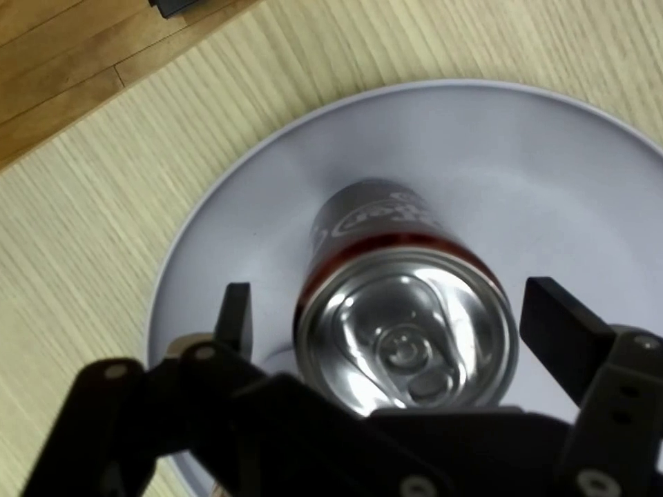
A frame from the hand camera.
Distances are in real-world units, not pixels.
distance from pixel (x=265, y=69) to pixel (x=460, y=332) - 14 cm
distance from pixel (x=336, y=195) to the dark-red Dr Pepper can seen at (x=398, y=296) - 10 cm
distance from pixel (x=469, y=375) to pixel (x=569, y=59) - 15 cm
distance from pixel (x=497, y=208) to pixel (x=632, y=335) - 11 cm
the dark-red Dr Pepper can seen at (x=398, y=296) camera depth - 12 cm
